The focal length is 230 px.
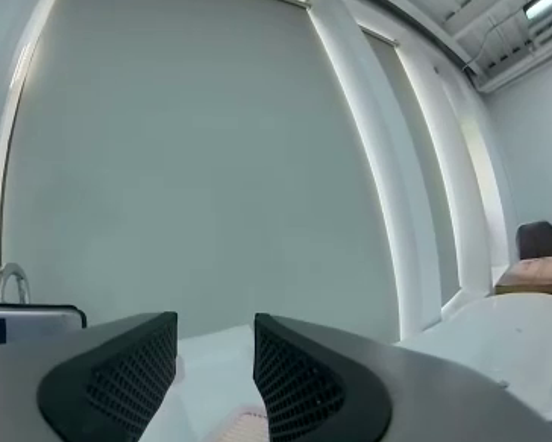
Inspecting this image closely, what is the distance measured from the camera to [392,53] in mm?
1645

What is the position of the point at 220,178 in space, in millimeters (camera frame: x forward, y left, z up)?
(751, 184, 145)

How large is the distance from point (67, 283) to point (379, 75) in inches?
64.38

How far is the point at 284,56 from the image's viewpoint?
102.1cm

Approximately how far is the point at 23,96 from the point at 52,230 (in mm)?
528

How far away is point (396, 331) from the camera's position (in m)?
1.008

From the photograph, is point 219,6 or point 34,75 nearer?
point 34,75

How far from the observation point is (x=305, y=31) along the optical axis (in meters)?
1.166

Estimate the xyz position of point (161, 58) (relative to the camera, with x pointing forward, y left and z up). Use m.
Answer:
(0.705, 0.421, 0.653)

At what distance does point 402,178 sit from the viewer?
992 millimetres

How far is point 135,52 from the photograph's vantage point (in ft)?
2.146

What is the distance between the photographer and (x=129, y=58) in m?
0.639

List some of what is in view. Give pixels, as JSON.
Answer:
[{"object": "soap dish", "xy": [238, 436]}]

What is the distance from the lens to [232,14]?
0.927 meters

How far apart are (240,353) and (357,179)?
2.904 feet

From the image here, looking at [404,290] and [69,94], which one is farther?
[404,290]

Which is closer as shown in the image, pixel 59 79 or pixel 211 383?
pixel 211 383

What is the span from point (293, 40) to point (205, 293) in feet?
4.382
